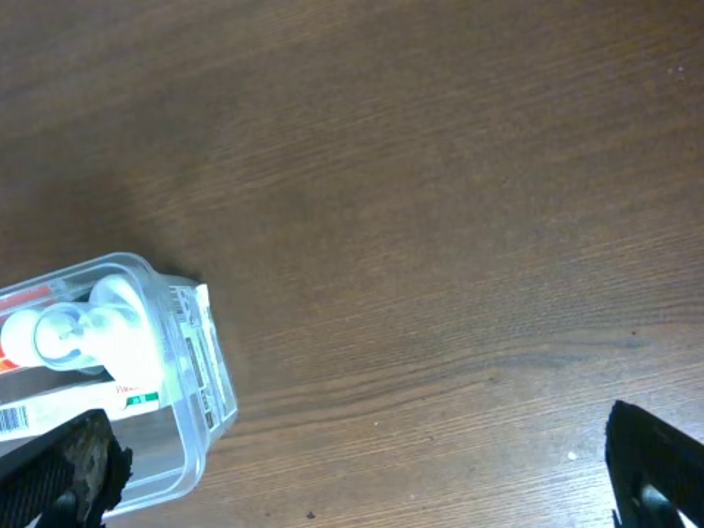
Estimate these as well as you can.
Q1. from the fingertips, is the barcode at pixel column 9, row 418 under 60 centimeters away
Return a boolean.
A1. True

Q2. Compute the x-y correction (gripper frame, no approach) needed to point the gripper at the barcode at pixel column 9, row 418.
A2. Left: 21.6 centimeters, down: 14.7 centimeters

